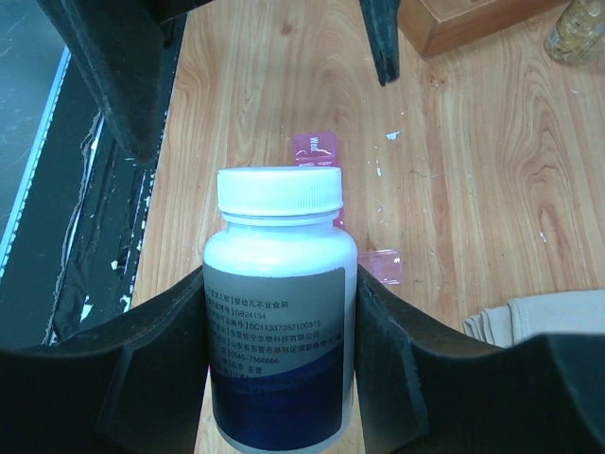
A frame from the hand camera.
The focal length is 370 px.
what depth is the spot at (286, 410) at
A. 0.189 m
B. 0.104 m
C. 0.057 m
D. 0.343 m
B
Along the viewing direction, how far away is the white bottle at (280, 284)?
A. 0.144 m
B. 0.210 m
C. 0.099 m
C
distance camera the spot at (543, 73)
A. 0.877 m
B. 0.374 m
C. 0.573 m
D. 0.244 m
B
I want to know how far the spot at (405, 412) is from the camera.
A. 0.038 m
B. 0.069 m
B
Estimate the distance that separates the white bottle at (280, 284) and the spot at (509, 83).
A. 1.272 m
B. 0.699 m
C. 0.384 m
C
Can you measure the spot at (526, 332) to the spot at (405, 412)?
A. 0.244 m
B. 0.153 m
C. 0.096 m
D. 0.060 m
A
